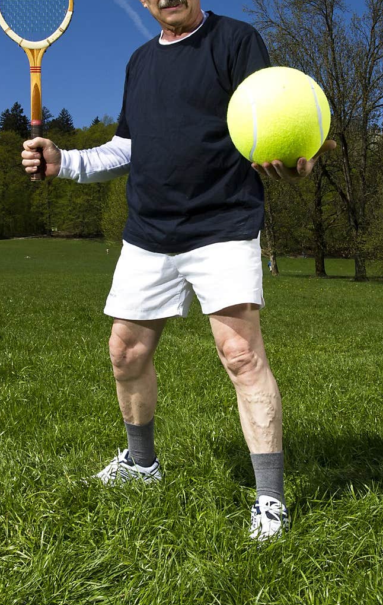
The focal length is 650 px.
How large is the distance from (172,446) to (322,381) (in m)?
2.49

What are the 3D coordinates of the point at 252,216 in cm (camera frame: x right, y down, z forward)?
(28, -39, 293)

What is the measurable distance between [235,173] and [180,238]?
0.39m

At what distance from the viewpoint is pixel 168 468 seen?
12.0ft

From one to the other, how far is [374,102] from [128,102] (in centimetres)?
2935

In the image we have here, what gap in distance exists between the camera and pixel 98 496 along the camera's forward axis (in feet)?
10.5

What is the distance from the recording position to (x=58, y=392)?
5.19 m

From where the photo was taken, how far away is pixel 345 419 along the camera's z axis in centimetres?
475

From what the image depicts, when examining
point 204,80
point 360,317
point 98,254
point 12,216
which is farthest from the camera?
point 12,216

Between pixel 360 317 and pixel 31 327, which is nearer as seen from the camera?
pixel 31 327

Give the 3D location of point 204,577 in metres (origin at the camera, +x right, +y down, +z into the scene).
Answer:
(0.05, 1.04, 2.53)

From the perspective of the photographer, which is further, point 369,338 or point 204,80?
point 369,338

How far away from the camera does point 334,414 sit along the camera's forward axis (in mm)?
4805

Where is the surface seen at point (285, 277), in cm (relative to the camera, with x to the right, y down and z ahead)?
(427, -116, 2952)

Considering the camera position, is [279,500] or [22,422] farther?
[22,422]

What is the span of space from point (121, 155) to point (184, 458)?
68.4 inches

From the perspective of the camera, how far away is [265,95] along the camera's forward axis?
2.62m

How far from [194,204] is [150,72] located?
72 cm

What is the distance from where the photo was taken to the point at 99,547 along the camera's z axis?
111 inches

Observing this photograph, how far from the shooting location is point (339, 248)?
4301cm

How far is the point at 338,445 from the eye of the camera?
4109mm

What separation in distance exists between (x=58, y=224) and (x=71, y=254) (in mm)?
20679

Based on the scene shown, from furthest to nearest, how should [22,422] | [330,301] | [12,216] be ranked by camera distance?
[12,216], [330,301], [22,422]
